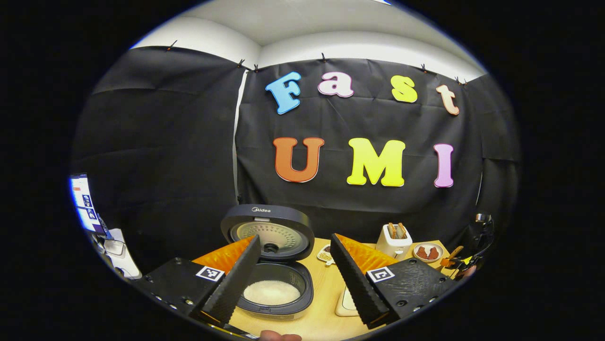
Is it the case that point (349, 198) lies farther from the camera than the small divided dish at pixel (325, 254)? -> yes
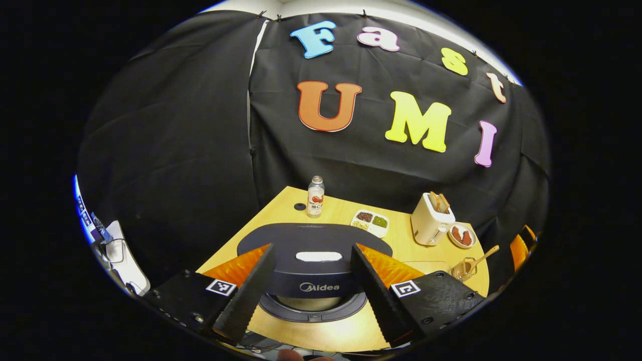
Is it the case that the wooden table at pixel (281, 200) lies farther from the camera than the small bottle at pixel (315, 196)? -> yes
